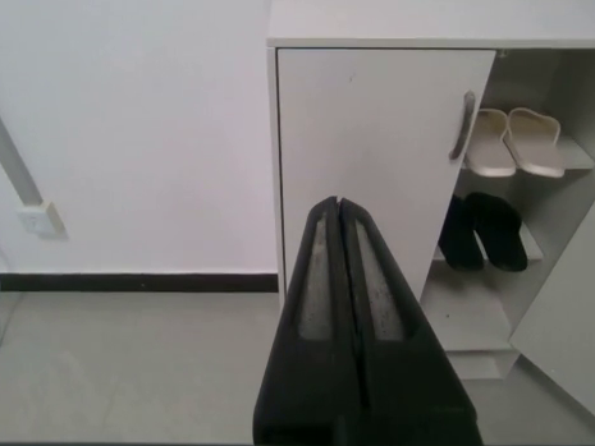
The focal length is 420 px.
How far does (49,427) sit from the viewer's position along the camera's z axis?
84.4cm

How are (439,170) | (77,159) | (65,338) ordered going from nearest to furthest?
(439,170) < (77,159) < (65,338)

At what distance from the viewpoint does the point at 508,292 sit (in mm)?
858

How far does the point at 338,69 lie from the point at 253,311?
0.728 metres

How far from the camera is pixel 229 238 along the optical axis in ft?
3.163

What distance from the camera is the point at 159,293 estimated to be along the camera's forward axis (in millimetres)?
1076

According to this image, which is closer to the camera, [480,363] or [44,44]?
[44,44]

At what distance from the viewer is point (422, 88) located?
0.450 meters

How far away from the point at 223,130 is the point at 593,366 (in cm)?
75.4

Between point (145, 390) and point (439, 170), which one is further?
point (145, 390)

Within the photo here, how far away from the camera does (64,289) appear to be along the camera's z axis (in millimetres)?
1071

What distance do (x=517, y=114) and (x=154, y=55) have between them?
1.900 feet

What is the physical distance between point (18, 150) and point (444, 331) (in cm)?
90.7

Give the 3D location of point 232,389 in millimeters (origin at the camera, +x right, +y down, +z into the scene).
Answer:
(-141, 357, 896)

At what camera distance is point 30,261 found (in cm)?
101.7

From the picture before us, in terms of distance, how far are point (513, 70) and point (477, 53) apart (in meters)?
0.345

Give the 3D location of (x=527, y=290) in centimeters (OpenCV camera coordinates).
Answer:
(43.3, 12.8, 78.0)

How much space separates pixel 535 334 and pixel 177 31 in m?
0.809

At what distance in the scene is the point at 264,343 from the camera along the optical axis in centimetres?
97.3

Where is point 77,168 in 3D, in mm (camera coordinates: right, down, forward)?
(-435, -108, 837)

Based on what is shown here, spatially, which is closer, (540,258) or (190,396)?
(540,258)

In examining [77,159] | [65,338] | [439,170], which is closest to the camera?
[439,170]

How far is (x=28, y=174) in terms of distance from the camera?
845 mm
